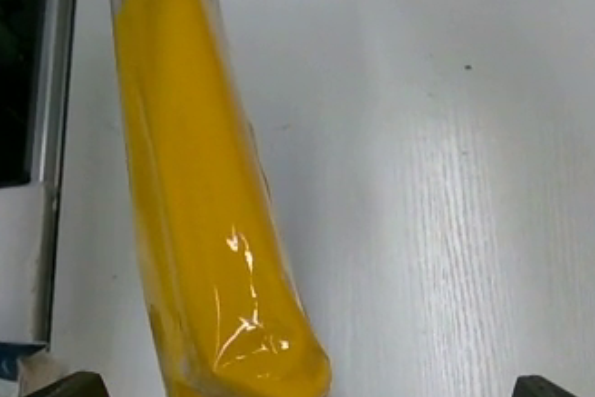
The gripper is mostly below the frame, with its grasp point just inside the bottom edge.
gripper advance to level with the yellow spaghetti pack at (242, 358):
14 mm
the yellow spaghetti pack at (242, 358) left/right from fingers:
15 mm to the left
